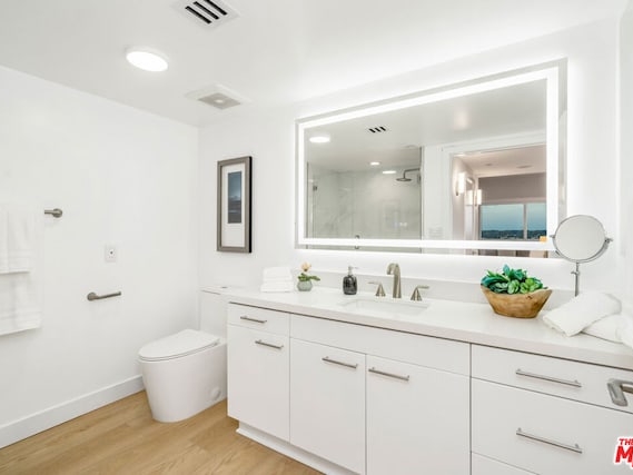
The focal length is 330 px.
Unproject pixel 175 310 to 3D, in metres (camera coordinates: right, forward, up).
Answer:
(-1.23, 2.85, -0.64)

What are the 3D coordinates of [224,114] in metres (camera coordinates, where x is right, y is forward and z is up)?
(-0.76, 2.68, 1.01)

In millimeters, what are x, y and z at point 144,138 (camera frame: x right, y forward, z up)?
(-1387, 2627, 796)

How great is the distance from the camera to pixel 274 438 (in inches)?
75.6

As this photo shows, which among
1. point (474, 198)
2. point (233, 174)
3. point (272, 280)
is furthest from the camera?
point (233, 174)

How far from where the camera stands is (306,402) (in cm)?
171

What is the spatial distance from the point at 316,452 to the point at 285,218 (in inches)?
59.8

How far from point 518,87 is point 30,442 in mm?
3419

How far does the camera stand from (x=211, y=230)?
2.95m

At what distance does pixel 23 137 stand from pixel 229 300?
1.60 m

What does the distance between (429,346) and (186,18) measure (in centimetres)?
180

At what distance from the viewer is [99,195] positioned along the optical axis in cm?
235

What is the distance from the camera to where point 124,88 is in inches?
87.0

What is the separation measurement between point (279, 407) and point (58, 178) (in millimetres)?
2023

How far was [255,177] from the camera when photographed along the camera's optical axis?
2.67 m

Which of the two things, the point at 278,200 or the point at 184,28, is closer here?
the point at 184,28

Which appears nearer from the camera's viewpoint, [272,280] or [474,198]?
[474,198]

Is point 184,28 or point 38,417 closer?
point 184,28

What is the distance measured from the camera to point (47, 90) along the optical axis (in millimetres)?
2081

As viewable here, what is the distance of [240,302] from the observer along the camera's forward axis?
199 cm

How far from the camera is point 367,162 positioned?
2.21 m

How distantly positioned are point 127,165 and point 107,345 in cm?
136

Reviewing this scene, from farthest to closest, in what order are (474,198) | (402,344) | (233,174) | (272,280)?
(233,174)
(272,280)
(474,198)
(402,344)
